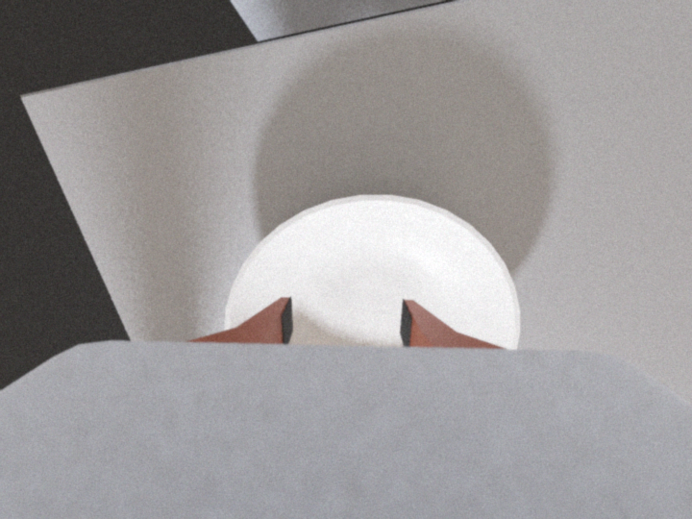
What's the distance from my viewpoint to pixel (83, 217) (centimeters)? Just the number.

18.9

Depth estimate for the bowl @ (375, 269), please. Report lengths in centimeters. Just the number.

19.6

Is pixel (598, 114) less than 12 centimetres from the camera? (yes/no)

No

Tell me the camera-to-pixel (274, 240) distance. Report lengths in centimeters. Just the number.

15.7

